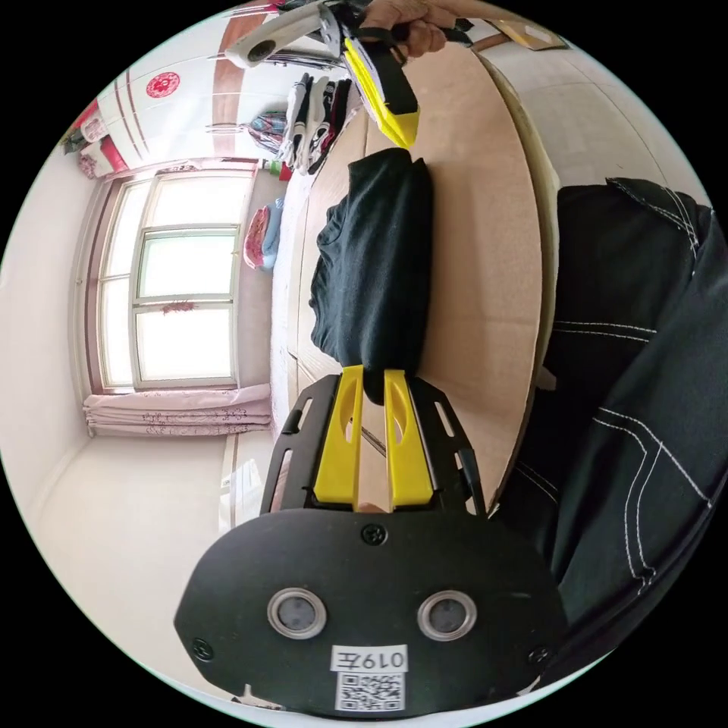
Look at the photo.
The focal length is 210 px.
<question>Who's farther from the camera here, the surface at column 227, row 270 or the surface at column 178, row 403? Return JSON.</question>
<answer>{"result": "surface at column 227, row 270"}</answer>
<question>Who's farther from the camera here, the surface at column 508, row 519 or the surface at column 238, row 248? Return JSON.</question>
<answer>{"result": "surface at column 238, row 248"}</answer>
<question>Who's farther from the camera here, the surface at column 238, row 439 or the surface at column 524, row 203? Return JSON.</question>
<answer>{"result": "surface at column 238, row 439"}</answer>
<question>I want to know how far the surface at column 471, row 384 is from the camera. In cm, please. Return JSON.</question>
<answer>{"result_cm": 19}</answer>
<question>how far is it the surface at column 508, row 519 to the surface at column 238, row 248
In cm, please. Return JSON.</question>
<answer>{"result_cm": 358}</answer>
<question>How long would a straight line from the surface at column 238, row 439 to the surface at column 227, row 270 be (cm)? Return JSON.</question>
<answer>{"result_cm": 249}</answer>
<question>In three-dimensional space, how far apart are the surface at column 178, row 403 and the surface at column 471, row 384 (cm)? Return JSON.</question>
<answer>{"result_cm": 340}</answer>
